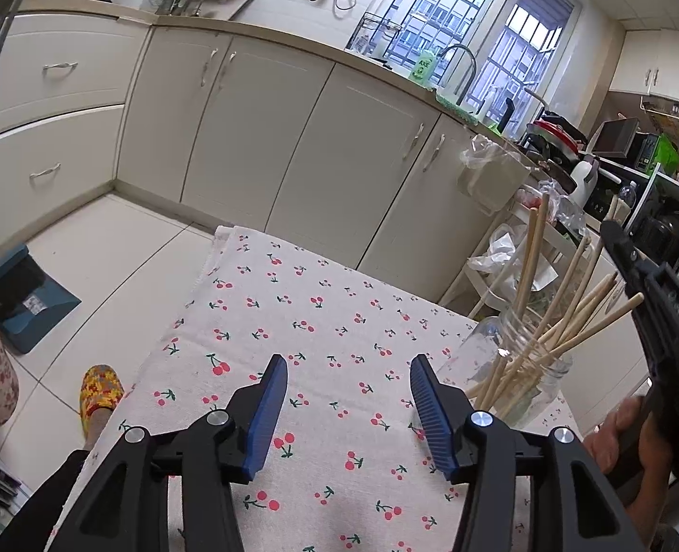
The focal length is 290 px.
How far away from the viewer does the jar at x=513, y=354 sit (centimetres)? Roughly 15.6 centimetres
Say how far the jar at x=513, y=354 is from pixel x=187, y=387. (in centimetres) Roughly 20.3 centimetres
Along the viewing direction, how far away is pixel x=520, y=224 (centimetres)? Roughly 79.4 centimetres
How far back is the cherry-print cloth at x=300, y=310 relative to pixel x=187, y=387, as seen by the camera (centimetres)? Roughly 11.1 centimetres
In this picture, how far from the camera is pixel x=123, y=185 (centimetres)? Roughly 96.7 centimetres
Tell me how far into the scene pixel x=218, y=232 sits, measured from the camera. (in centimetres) Roughly 33.6 centimetres
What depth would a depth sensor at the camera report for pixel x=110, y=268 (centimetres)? Roughly 70.2 centimetres
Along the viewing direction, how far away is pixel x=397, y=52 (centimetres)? Roughly 118.0 centimetres
